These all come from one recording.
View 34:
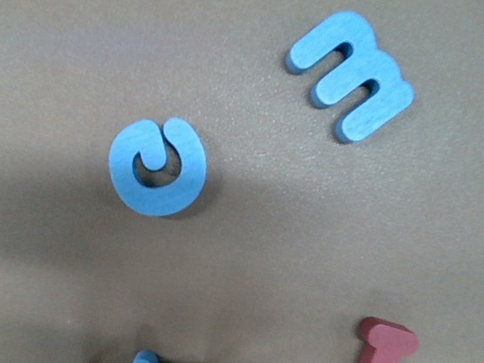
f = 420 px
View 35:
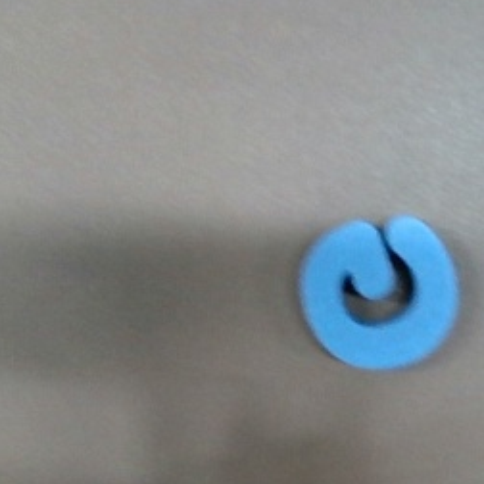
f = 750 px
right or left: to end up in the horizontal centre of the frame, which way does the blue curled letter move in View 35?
Left.
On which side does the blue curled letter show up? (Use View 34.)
Left.
